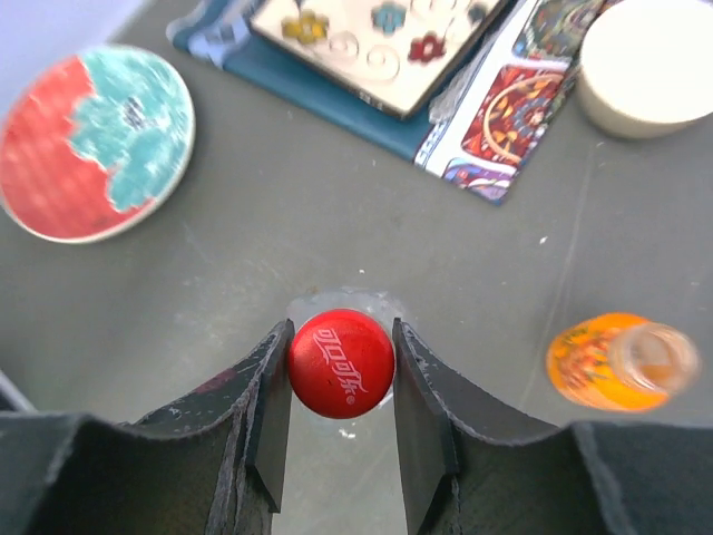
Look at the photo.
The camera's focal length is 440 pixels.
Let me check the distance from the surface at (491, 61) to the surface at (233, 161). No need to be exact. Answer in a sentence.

The segment joining the surface at (491, 61) and the surface at (233, 161) has a length of 27 cm.

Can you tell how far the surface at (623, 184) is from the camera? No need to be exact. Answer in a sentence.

From where the picture was taken, the surface at (623, 184) is about 38 cm away.

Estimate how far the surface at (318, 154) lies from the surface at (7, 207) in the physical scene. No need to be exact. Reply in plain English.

Straight-line distance, the surface at (7, 207) to the surface at (318, 154): 31 cm.

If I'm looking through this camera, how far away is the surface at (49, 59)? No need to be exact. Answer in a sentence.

The scene depth at the surface at (49, 59) is 51 cm.

